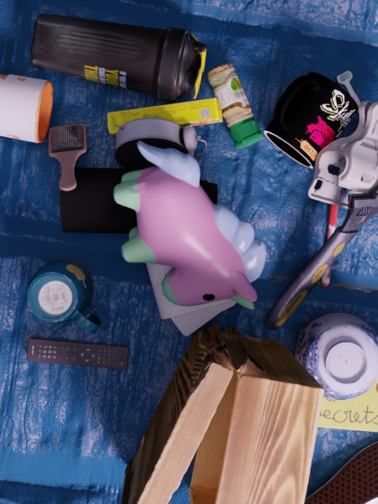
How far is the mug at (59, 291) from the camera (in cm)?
98.0
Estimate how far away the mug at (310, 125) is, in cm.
98.2
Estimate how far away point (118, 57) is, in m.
0.937
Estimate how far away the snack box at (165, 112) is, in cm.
99.5
